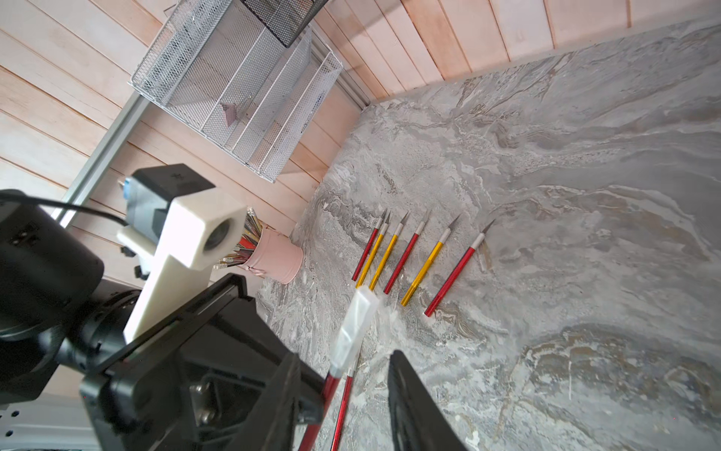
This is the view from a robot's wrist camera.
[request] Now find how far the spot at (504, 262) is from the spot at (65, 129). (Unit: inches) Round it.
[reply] ~31 inches
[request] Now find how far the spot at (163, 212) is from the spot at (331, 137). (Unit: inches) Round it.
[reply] ~27 inches
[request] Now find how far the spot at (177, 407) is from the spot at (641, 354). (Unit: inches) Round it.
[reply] ~12 inches
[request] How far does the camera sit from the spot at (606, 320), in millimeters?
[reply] ~202 millimeters
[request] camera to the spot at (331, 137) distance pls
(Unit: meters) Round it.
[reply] ~0.75 meters
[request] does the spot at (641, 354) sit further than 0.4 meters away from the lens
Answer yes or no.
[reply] no
